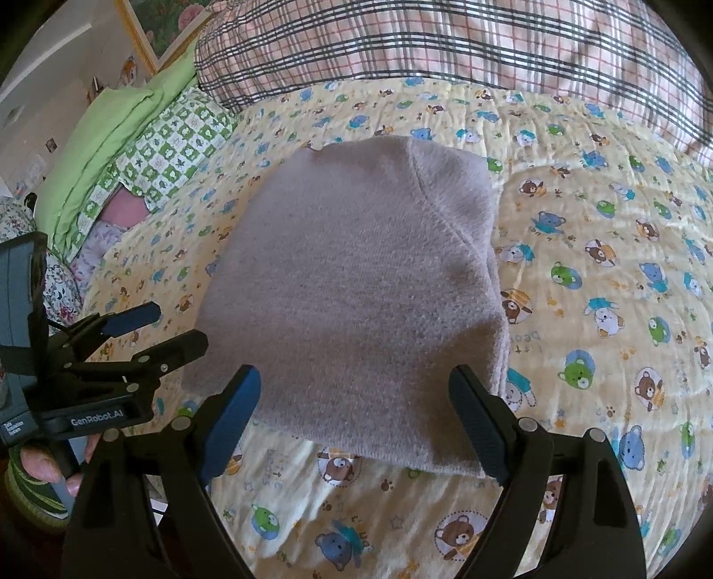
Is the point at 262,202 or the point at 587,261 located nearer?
the point at 587,261

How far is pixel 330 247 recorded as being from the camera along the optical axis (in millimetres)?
183

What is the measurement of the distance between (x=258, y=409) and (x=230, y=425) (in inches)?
3.03

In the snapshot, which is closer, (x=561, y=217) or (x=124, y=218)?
(x=561, y=217)

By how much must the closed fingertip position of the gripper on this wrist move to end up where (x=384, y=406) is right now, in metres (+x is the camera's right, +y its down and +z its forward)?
(0.014, 0.020, 0.002)

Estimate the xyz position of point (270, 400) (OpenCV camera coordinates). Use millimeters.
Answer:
(-49, 62, 148)

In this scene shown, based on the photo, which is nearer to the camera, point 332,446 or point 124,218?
point 332,446

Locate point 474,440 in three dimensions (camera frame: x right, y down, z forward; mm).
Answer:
(43, 52, 82)

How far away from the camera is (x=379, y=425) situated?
0.126 metres

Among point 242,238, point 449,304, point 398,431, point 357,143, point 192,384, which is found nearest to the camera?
point 398,431

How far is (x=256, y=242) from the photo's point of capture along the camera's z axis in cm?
20.7

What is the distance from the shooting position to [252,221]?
22.1 cm

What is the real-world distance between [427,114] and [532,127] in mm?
150

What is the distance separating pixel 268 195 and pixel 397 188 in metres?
0.117

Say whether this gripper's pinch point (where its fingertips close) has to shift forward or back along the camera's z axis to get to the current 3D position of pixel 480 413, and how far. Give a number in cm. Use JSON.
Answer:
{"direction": "back", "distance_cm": 4.9}

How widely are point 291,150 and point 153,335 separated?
0.354m

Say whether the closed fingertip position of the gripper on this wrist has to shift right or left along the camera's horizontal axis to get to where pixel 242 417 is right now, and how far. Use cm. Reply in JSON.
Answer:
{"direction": "left", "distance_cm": 4.2}

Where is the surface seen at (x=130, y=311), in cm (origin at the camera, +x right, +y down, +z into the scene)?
(-19.2, 1.5, 17.9)

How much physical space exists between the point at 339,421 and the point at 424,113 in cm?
39.3

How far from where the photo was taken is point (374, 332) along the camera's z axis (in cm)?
15.1

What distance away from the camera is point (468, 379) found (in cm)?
9.5

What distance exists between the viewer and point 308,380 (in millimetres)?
147

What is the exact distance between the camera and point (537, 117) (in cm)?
25.5

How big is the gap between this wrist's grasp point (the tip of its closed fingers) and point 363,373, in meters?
0.015

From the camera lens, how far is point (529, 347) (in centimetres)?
14.8

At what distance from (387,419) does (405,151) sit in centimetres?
21.7

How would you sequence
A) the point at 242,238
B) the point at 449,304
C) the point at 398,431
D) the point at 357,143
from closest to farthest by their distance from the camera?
1. the point at 398,431
2. the point at 449,304
3. the point at 242,238
4. the point at 357,143
